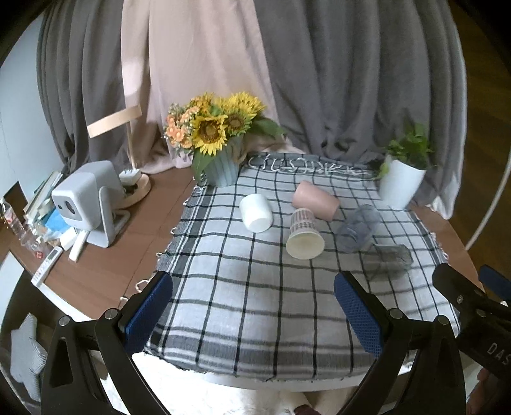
Q1. If the photo is trimmed a little at a time from the top, which of the wooden lamp or the white cup seen at (256, 213) gets cut off first?
A1. the wooden lamp

Q2. Someone named the side of the white cup seen at (256, 213) that the white potted plant is on and got it right. Which side did they name, right or left?
A2. right

Q3. Sharing only one half of the picture, right or left, which half would mostly show the wooden lamp?
A3. left

Q4. If we want the patterned paper cup seen at (303, 234) and the white potted plant less likely to touch, which way should the patterned paper cup seen at (303, 234) be nudged sideways in the picture, left or right?
A4. left

Q5. To crop this photo so the patterned paper cup seen at (303, 234) is cut out but the wooden lamp stays in, which side should be trimmed: left or right?
A5. right

Q6. If this photo were turned upside down, which would then appear lower in it: the grey projector or the wooden lamp?
A6. the wooden lamp

